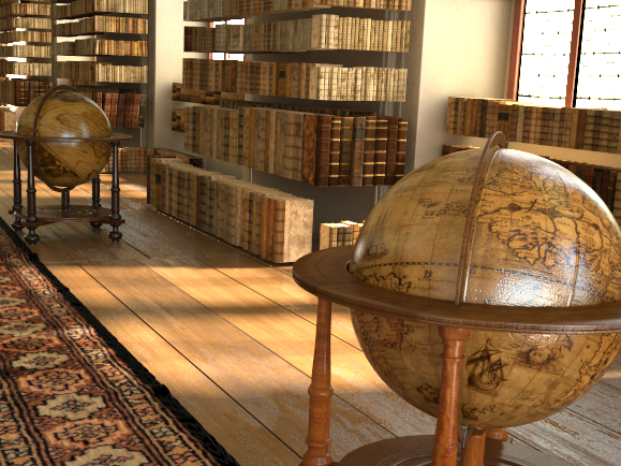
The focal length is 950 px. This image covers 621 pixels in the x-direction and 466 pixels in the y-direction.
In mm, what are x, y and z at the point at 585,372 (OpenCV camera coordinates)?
(813, 412, 2828)

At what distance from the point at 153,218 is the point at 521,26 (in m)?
4.44

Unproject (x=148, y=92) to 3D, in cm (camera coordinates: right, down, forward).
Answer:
(-267, -230, 1572)

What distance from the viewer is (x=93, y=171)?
8.95m

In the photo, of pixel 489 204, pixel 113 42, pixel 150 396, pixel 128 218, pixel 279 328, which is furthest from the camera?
pixel 113 42

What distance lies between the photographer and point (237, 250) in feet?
28.9

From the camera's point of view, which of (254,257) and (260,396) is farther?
(254,257)

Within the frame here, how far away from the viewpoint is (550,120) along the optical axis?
723 centimetres

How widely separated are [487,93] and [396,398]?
4519 mm

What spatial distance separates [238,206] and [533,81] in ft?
9.30

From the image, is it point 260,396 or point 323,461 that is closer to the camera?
point 323,461

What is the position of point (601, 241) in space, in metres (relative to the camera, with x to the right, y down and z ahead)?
(0.85, 0.03, 2.81)

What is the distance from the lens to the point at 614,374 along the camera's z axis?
17.9ft

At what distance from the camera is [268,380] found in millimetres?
5043

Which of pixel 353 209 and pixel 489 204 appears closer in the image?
pixel 489 204

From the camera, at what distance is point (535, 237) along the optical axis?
107 inches

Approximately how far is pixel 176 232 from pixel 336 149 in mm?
2370

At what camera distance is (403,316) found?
2599 millimetres

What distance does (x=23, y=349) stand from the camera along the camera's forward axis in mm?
5311

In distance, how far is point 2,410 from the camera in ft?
14.2

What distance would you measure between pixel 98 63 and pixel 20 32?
7.58m

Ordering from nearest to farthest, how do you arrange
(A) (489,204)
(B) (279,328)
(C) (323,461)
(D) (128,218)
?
(A) (489,204) → (C) (323,461) → (B) (279,328) → (D) (128,218)

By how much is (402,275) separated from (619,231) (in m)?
0.70
